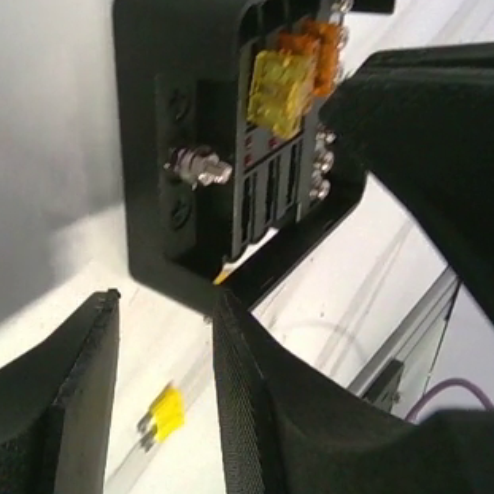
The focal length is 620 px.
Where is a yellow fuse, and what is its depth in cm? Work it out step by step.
Position in the image: (283, 77)
Endpoints: (274, 133), (287, 53)
Span in pixels = √((287 − 274)² + (133 − 53)²) = 81 px
Actual span ≈ 1.9 cm
Distance = focal length × actual span / span in pixels = 620 × 1.9 / 81 = 14.5 cm
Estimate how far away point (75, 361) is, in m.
0.098
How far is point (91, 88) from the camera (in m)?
0.143
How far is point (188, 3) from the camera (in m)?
0.126
